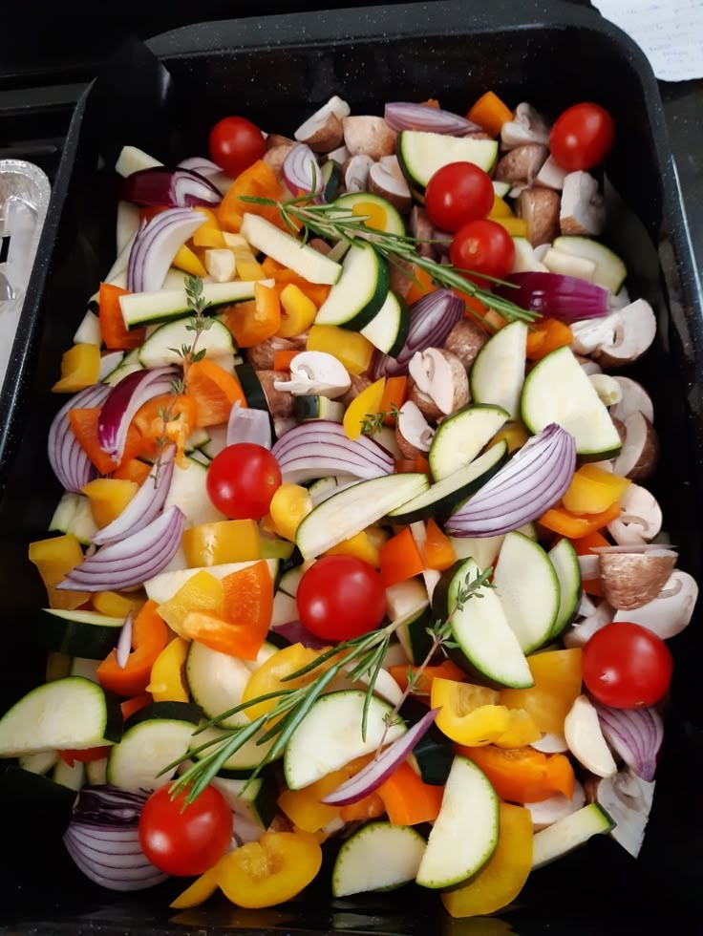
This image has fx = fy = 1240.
Query: The orange bell pepper piece seen at (523, 772) — how long is it in mm?
Result: ~39 millimeters
Query: Longest visible extent of the rosemary sprig seen at (386, 247) in mm?
Result: ~123 millimeters
Query: Find the true width of the red onion slice seen at (130, 557). In mm, please.
Result: ~16 millimeters
Query: Set the gripper width for the cherry tomato seen at (185, 831): how wide is it in mm?
Result: ~29 millimeters
